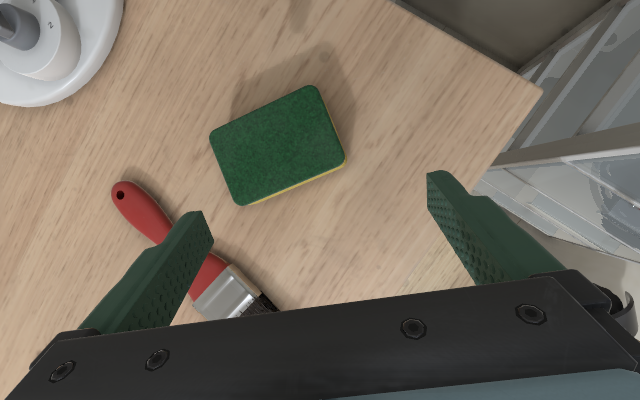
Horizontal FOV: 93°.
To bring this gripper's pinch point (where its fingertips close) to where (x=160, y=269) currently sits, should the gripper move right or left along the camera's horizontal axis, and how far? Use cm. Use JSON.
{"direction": "left", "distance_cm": 5.7}

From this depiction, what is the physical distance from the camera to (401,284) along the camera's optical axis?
0.254 meters

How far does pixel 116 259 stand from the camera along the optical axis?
0.969 feet

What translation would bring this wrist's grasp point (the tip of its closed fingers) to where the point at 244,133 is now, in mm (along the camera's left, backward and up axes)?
(55, -82, 56)

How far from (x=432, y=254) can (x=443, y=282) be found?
0.040m

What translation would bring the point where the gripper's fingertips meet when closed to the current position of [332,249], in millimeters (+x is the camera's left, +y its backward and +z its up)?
(-14, -109, -38)

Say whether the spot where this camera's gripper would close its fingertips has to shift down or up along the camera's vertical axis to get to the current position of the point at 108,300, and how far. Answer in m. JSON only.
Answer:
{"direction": "down", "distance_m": 0.029}

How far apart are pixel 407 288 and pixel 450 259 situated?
0.224 feet

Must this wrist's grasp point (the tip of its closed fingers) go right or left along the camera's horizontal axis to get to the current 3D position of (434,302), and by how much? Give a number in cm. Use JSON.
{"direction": "right", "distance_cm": 2.6}

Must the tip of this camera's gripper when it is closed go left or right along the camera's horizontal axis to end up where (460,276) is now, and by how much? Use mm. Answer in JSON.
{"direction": "right", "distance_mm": 187}

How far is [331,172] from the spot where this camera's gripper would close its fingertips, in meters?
0.109

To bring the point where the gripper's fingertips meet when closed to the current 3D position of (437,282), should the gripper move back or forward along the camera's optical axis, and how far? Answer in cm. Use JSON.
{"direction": "forward", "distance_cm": 25.1}

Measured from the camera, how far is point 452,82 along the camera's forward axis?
0.782 feet

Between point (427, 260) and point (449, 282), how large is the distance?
4.0 centimetres

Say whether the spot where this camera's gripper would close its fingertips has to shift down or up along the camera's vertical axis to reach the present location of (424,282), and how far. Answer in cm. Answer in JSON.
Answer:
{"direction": "down", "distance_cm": 10.6}

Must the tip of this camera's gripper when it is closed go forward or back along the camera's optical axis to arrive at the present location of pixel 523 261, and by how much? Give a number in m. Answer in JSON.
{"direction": "back", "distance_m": 0.071}

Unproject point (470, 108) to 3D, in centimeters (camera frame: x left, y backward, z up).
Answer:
(-11.8, -23.8, 7.2)

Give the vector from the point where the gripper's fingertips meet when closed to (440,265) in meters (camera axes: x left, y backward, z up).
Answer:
(-0.162, -0.249, -0.082)

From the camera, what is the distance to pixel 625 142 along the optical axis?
1.025ft

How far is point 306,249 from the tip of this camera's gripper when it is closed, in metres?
0.119
